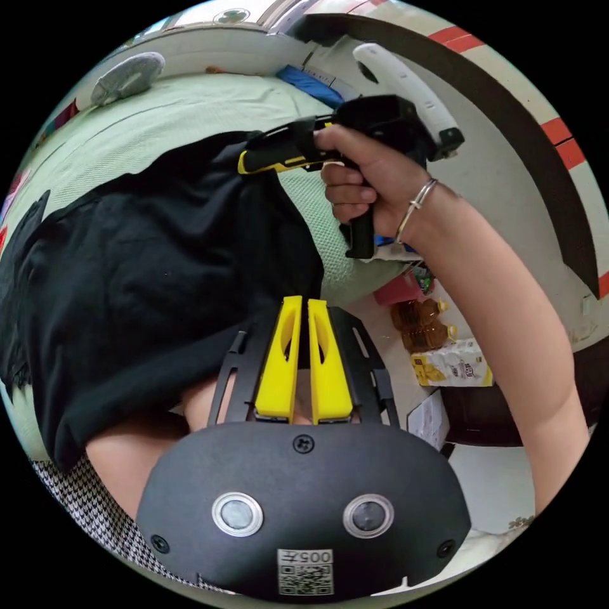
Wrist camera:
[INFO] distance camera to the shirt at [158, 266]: 18.2 centimeters
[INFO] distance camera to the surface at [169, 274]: 18.7 centimeters
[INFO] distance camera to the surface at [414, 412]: 116.4 centimeters
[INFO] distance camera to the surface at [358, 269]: 38.6 centimeters
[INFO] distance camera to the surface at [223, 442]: 4.5 centimeters
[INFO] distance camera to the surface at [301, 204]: 32.7 centimeters
